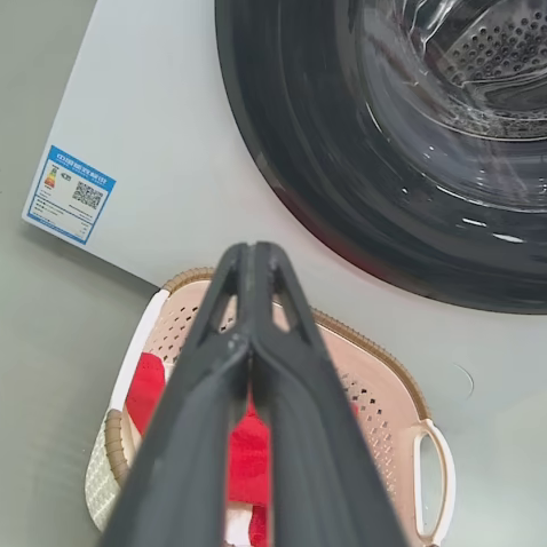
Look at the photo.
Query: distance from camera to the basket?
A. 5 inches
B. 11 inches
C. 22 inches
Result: C
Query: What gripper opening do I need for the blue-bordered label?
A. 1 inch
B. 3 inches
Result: B
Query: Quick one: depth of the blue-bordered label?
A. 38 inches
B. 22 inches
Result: B
